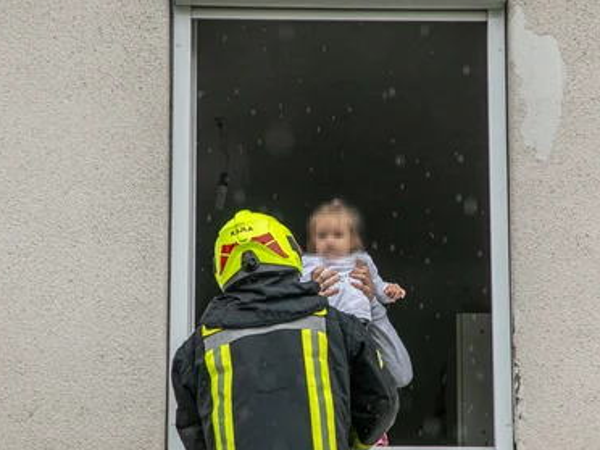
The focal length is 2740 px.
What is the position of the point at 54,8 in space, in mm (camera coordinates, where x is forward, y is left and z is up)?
(11347, 1015, 892)

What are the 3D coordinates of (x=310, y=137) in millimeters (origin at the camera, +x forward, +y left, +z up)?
(12226, -47, 388)

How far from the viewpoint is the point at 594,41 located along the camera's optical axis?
37.2 feet

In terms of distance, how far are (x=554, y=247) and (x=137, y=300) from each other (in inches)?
66.8

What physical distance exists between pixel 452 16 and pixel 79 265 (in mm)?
1975

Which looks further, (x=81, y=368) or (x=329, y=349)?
(x=81, y=368)

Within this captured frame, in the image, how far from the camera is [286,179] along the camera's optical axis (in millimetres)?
12146

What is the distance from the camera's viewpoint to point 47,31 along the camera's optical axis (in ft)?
37.2

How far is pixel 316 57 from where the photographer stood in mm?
12051

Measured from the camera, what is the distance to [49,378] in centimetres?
1095

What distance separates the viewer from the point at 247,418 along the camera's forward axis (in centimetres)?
870

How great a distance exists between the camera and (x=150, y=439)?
10880mm

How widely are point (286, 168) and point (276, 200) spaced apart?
0.58ft

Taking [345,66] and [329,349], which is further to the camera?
[345,66]

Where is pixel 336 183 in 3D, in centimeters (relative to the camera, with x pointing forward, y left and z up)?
(1217, -16, 19)

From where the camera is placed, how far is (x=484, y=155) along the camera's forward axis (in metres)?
11.8

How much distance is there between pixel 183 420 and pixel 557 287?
2.22 m

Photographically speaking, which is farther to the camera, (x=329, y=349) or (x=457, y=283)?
(x=457, y=283)

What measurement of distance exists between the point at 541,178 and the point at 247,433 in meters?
2.91

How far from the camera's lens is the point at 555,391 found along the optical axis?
35.9ft

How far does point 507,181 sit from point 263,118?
1.29m
